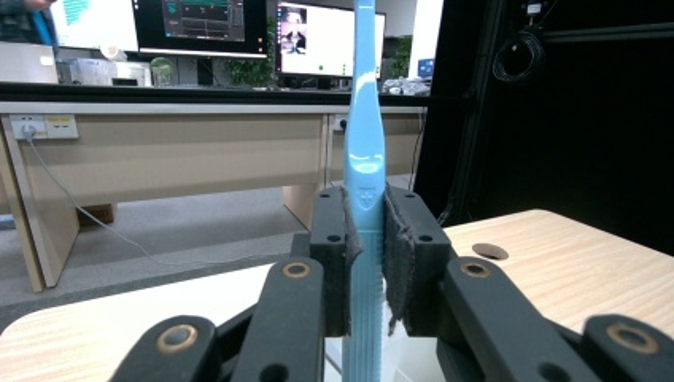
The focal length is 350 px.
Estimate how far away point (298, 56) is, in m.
1.717
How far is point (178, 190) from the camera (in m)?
1.387
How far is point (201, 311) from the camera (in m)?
0.339
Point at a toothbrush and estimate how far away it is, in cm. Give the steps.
Pixel: (363, 145)
Edges: (348, 190), (384, 191)
Size in pixels = √((384 − 348)² + (191 − 190)²) = 36 px
Actual size ≈ 1.0 cm
Depth = focal length × actual size / size in pixels = 350 × 1.0 / 36 = 9.7 cm
